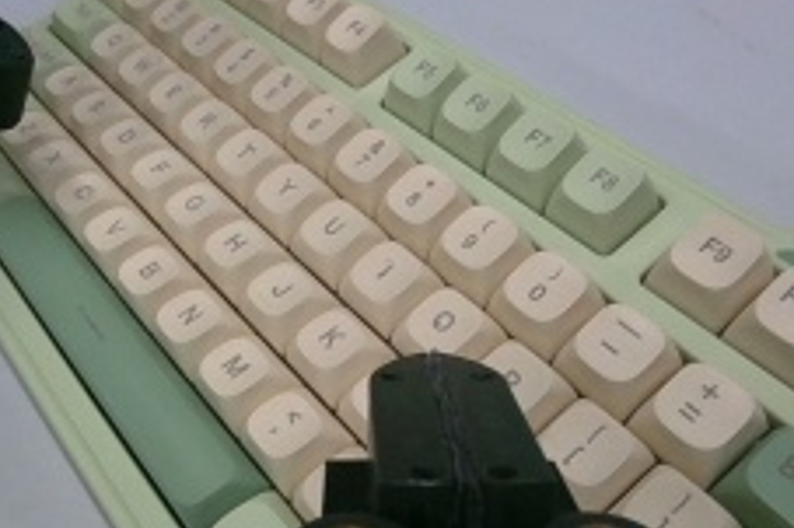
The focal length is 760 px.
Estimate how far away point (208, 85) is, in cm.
22.0
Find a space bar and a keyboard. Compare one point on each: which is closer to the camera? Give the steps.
Space bar: pixel (201, 470), depth: about 15.0 cm
Keyboard: pixel (285, 201), depth: about 18.3 cm
Depths: 15.0 < 18.3
Closer to the camera: space bar
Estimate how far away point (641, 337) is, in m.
0.141
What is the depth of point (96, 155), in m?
0.213
